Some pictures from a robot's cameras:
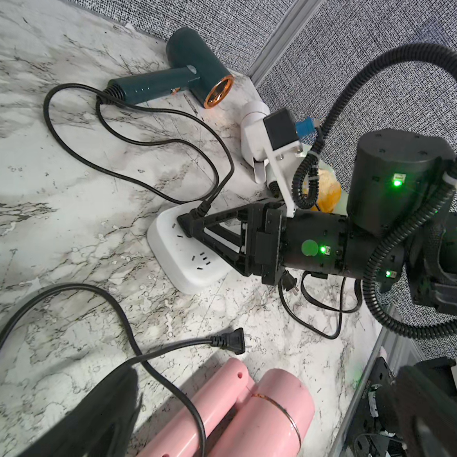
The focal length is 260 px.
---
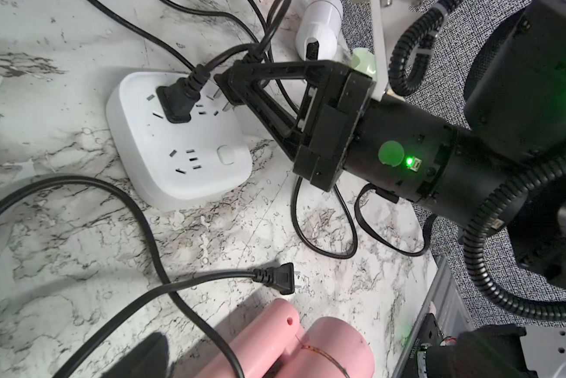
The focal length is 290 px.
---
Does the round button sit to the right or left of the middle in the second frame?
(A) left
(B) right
(B) right
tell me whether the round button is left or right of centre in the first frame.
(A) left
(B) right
(B) right
